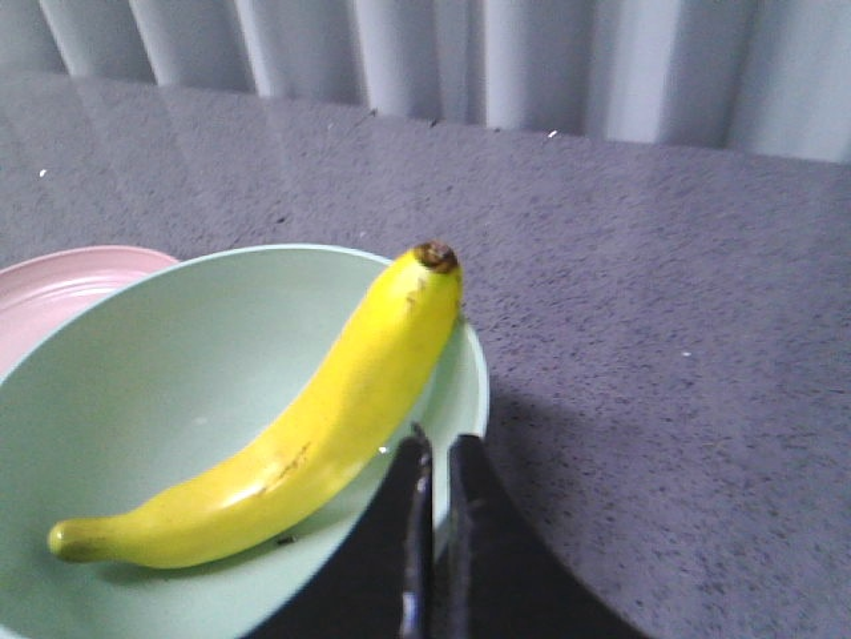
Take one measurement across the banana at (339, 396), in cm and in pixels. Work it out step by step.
Physical size ≈ 16.6 cm
Opposite edges: (127, 562), (459, 304)
Size in the image = √((459 - 127)² + (562 - 304)²) = 420 px
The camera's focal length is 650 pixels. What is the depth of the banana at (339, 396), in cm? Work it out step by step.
Distance from the camera = focal length · physical size / size in the image = 650 · 16.6 / 420 = 25.7 cm
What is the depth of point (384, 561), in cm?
7.5
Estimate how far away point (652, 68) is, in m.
0.528
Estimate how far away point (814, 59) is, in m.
0.489
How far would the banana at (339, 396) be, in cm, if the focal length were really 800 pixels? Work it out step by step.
Distance from the camera = focal length · physical size / size in the image = 800 · 16.6 / 420 = 31.6 cm
